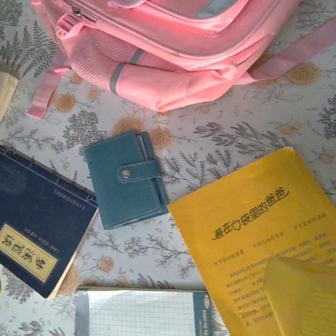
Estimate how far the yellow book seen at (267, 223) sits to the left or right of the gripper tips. right 0.136 meters
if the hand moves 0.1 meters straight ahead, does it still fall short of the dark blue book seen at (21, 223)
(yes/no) yes
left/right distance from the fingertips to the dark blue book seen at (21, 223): left 0.138 meters
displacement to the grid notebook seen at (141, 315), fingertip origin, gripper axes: right 0.013 meters, down 0.192 meters and forward 0.125 meters
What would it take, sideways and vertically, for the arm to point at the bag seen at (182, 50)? right 0.058 meters and up 0.063 meters
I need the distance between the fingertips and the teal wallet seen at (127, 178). about 0.224 meters
